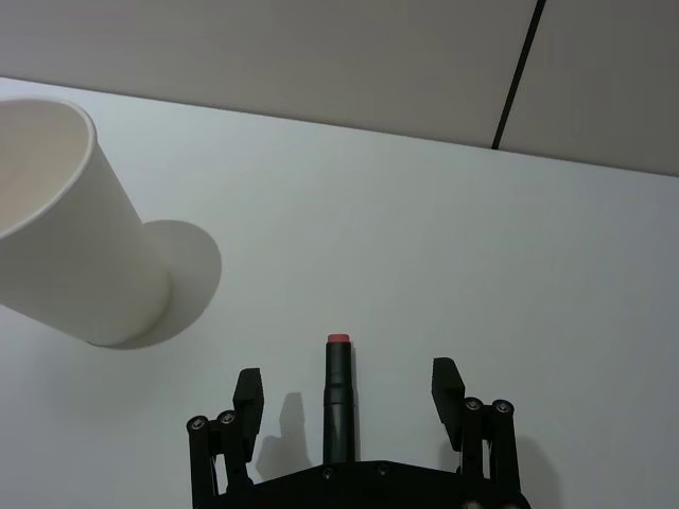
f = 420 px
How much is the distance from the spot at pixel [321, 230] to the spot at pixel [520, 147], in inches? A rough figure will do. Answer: 7 inches
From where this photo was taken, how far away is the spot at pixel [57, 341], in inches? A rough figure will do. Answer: 10 inches
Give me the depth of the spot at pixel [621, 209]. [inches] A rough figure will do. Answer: 11 inches
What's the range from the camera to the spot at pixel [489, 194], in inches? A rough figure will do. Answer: 12 inches
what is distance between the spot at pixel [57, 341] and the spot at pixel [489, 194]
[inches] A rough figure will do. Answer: 12 inches
